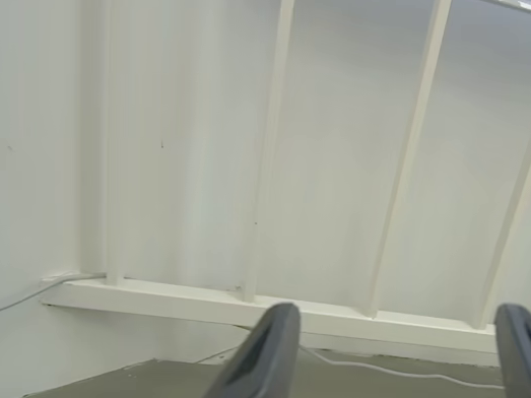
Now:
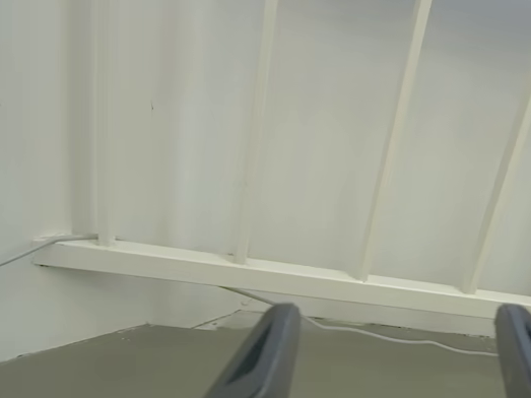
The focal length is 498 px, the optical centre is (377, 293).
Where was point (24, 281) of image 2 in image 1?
[31, 321]
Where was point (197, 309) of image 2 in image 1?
[204, 343]
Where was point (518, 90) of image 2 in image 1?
[526, 123]
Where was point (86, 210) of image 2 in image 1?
[95, 249]
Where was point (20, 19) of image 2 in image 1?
[31, 64]
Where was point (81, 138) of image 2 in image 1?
[90, 179]
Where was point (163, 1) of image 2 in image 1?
[174, 42]
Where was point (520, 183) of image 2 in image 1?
[529, 214]
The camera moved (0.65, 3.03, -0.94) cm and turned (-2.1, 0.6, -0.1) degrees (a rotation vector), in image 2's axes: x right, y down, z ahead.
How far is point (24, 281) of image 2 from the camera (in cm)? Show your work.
In image 1: (31, 321)
Lens distortion: too large to triangulate
Depth ≈ 68.8 cm
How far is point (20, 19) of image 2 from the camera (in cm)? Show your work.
In image 1: (31, 64)
Lens distortion: too large to triangulate
Depth ≈ 55.2 cm
